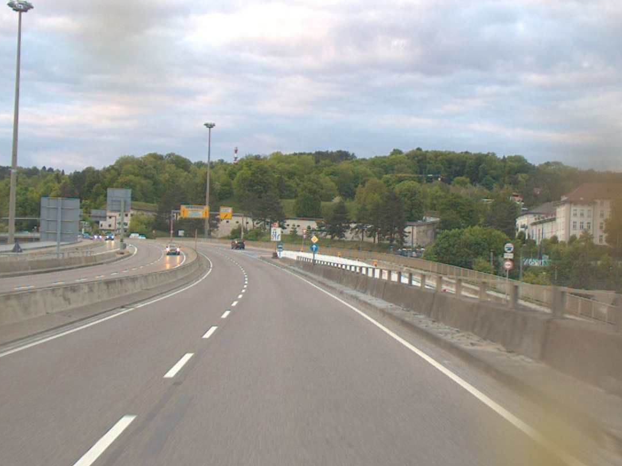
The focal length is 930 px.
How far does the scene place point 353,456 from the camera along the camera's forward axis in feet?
23.5

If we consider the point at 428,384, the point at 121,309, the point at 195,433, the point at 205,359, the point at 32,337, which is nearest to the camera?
the point at 195,433

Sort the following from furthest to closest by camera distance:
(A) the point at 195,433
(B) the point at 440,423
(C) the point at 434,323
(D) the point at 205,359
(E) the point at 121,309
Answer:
(E) the point at 121,309, (C) the point at 434,323, (D) the point at 205,359, (B) the point at 440,423, (A) the point at 195,433

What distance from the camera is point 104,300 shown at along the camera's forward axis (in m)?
28.2

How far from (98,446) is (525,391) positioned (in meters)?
5.24

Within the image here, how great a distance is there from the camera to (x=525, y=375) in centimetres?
1085

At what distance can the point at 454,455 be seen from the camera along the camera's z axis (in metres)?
7.30

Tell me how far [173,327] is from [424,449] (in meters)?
13.4

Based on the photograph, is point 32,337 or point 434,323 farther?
point 434,323

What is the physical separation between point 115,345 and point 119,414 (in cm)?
707

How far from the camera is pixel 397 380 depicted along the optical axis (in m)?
11.6

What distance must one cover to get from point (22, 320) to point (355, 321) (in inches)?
315

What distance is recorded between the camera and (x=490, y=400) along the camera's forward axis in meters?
10.1

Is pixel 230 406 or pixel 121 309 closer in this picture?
pixel 230 406

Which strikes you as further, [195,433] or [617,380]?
[617,380]

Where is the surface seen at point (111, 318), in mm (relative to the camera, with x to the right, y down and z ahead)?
(-4972, 2034, 23074)

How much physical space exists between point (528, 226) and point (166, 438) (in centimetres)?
5425

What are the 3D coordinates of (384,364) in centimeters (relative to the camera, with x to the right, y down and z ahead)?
(107, 183, 1349)

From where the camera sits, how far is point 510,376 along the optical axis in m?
11.3

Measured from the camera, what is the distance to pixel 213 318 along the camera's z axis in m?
23.4

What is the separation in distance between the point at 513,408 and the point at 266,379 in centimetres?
350

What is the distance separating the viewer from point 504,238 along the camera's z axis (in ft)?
197

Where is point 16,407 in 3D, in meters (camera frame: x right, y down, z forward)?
(-3.00, 1.69, 9.39)
